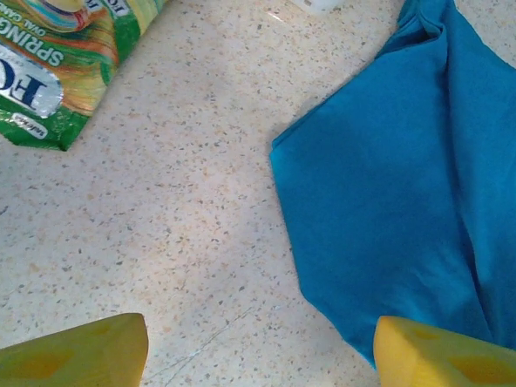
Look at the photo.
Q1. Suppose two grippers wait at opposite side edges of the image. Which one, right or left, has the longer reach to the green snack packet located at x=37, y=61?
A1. Right

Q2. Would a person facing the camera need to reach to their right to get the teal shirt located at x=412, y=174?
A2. No

